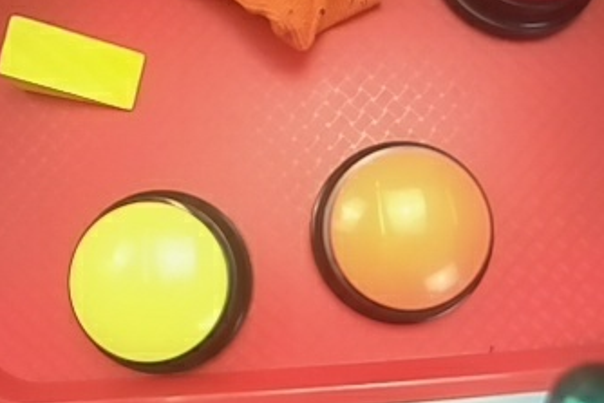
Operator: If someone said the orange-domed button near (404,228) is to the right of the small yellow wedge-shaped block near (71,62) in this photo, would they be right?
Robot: yes
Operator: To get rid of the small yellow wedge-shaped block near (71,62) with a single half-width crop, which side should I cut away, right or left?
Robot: left
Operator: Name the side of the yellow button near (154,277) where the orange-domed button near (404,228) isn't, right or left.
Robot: left
